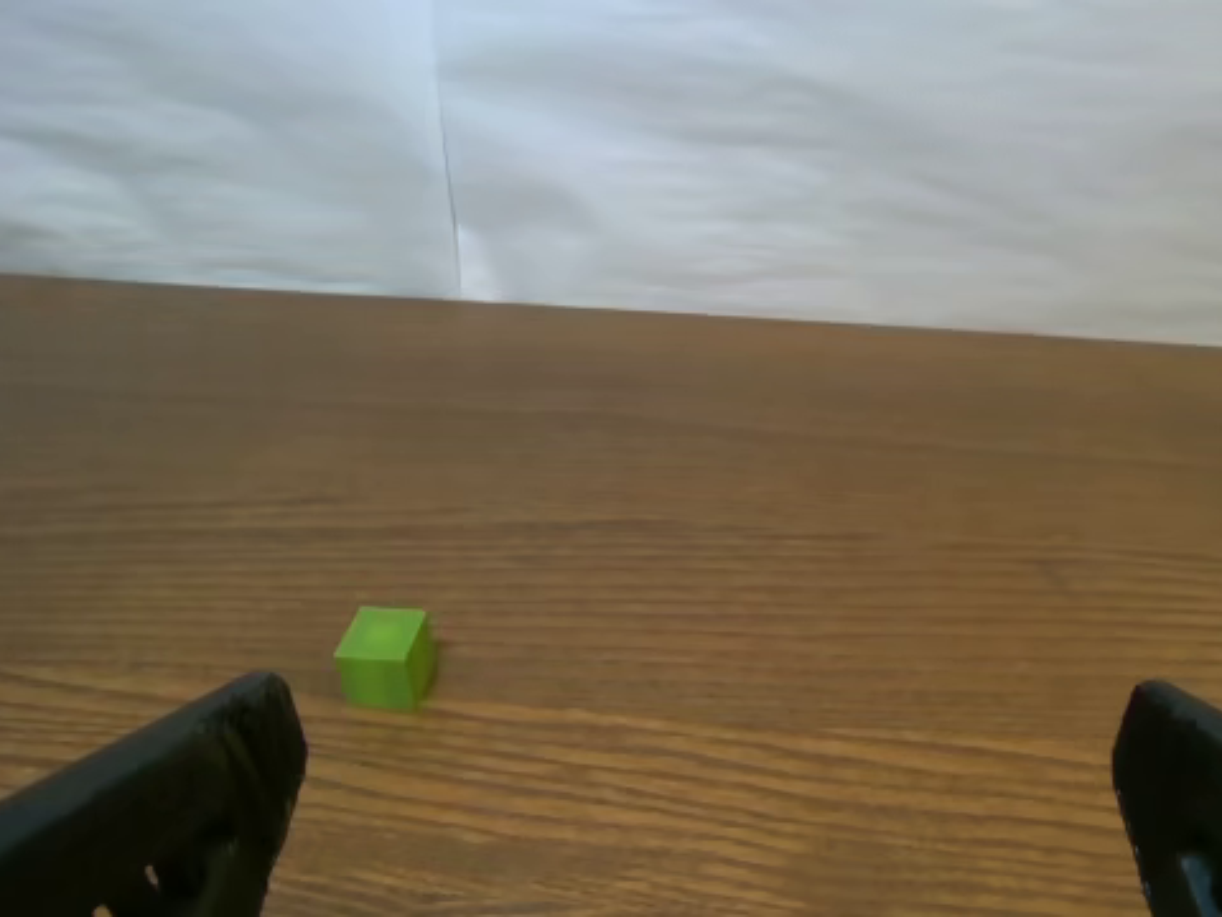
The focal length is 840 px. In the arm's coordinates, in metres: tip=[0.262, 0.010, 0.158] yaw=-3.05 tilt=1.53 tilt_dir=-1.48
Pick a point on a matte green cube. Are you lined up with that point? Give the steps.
Matte green cube: pixel (388, 650)
Where the gripper would land if lowered straight down: below the image
Gap right in the image: about -0.115 m
Gap up in the image: about 0.155 m
Image right, in the arm's axes = (cos(yaw), sin(yaw)) = (cos(-3.05), sin(-3.05)) = (-0.996, -0.091)
Image up, in the arm's axes = (-sin(yaw), cos(yaw)) = (0.091, -0.996)
Move = gap right * image right + gap up * image up = -0.115 * (-0.996, -0.091) + 0.155 * (0.091, -0.996) = (0.129, -0.144) m
Goal = tip + move = (0.262, 0.010) + (0.129, -0.144) = (0.391, -0.134) m
Distance to move = sqrt(0.129^2 + (-0.144)^2) = 0.193 m
Lined up (within 0.02 m)? 0.193 >= 0.02, so no
